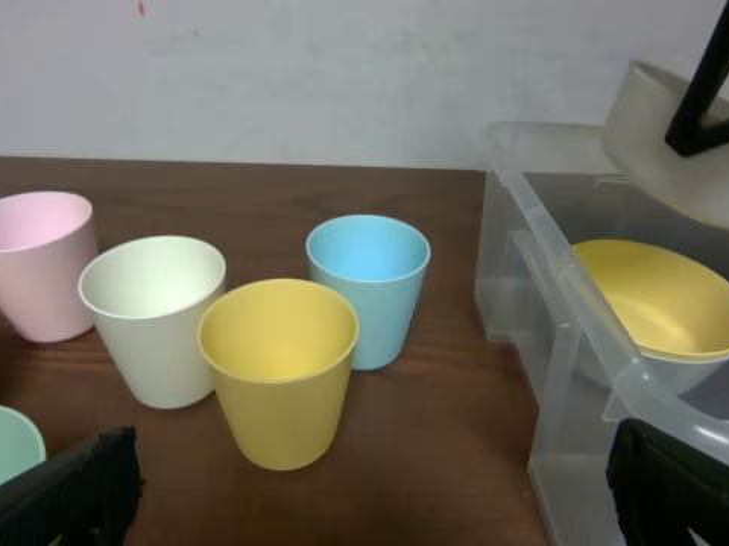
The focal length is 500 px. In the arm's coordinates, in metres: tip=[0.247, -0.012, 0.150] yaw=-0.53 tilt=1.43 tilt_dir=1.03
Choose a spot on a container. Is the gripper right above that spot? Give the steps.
Container: pixel (562, 202)
Going straight down, the gripper lands: below the image
Error right in the image ≈ 0.155 m
Error up in the image ≈ 0.276 m
Image right, in the arm's axes = (cos(yaw), sin(yaw)) = (cos(-0.53), sin(-0.53)) = (0.863, -0.506)
Image up, in the arm's axes = (-sin(yaw), cos(yaw)) = (0.506, 0.863)
Move = error right × image right + error up × image up = 0.155 × (0.863, -0.506) + 0.276 × (0.506, 0.863) = (0.273, 0.160) m
Goal = tip + move = (0.247, -0.012) + (0.273, 0.160) = (0.520, 0.148) m
Distance to move = √(0.273² + 0.160²) = 0.316 m
Lined up (within 0.02 m)? 0.316 ≥ 0.02, so no
